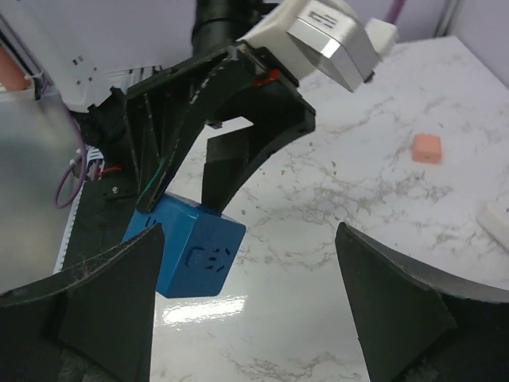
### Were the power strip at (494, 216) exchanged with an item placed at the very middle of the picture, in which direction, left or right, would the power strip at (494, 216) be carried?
left

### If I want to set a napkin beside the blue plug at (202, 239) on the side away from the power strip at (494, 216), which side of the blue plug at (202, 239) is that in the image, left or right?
left

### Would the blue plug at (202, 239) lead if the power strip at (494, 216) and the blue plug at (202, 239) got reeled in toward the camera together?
yes

